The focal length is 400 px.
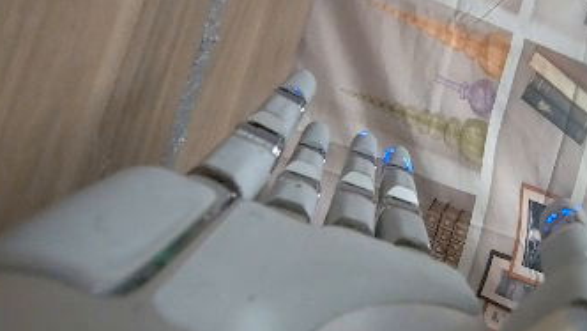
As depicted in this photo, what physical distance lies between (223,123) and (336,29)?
0.752 ft

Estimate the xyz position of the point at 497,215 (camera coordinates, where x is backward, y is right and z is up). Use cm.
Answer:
(-46.7, 26.0, -6.1)

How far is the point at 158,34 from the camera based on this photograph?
210 mm

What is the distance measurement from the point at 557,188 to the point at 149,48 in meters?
0.489

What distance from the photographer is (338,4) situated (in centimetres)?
49.1

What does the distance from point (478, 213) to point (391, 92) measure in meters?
0.181

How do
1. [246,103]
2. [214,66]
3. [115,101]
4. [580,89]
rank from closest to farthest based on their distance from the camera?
[115,101] < [214,66] < [246,103] < [580,89]

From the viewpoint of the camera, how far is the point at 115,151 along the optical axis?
212 millimetres

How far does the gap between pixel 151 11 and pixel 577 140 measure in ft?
1.645

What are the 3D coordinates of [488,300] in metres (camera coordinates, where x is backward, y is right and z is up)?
(-0.486, 0.255, -0.166)

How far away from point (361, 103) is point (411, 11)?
5.00 inches

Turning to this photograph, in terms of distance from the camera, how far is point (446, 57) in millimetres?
470

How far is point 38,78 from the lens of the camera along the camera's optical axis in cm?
15.6

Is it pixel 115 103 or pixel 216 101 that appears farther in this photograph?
pixel 216 101

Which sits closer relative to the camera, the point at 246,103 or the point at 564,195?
the point at 246,103

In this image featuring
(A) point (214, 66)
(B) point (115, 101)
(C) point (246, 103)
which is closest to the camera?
(B) point (115, 101)

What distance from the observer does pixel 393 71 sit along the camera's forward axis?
18.99 inches

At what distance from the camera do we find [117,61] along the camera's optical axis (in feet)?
0.622

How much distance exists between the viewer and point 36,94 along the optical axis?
6.22 inches

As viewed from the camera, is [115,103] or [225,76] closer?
[115,103]

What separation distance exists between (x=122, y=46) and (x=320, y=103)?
33.5 centimetres

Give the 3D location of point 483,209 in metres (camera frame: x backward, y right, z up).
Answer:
(-0.468, 0.241, -0.054)

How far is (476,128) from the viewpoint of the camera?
18.46 inches
